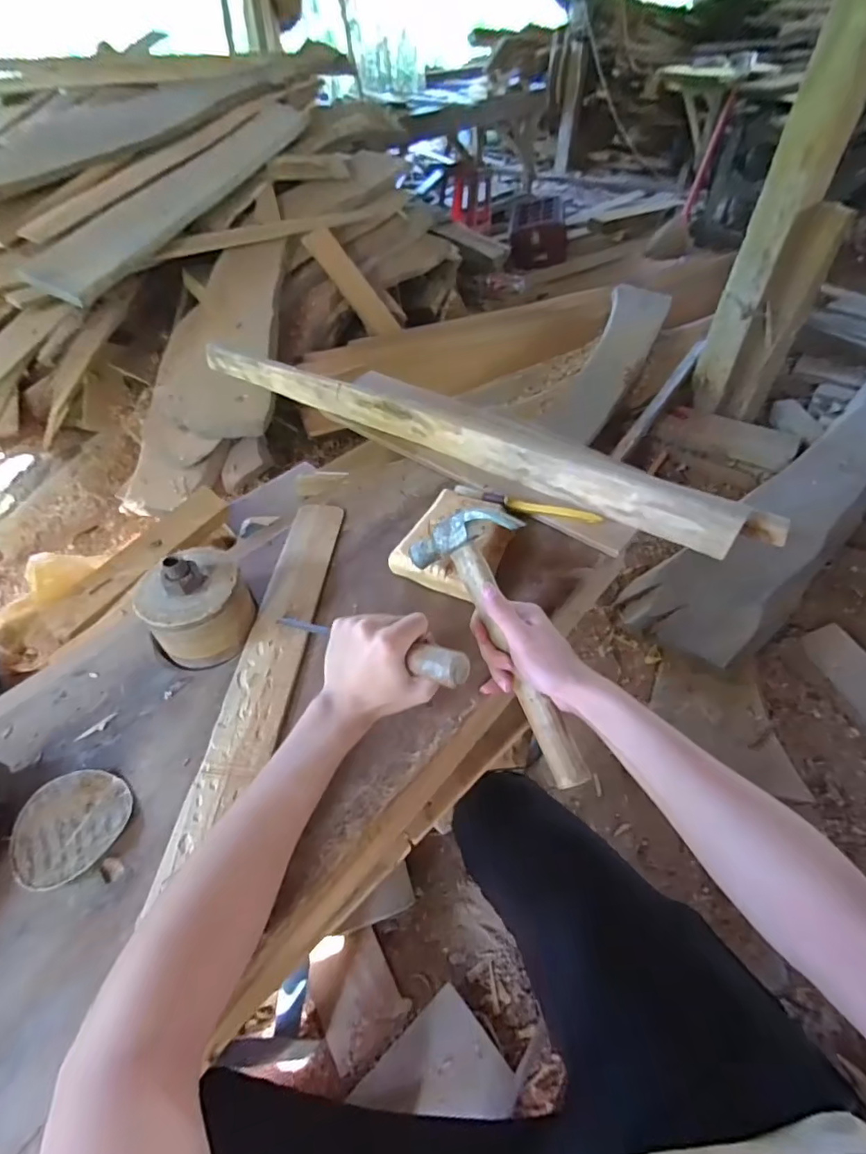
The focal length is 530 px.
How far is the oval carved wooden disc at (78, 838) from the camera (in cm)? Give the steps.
Endpoints: (16, 881), (120, 777)
Actual size ~ 12.7 cm
Size in the image = sqrt((120 - 16)**2 + (881 - 777)**2) = 147 px
Depth = focal length * actual size / size in the image = 530 * 12.7 / 147 = 45.8 cm
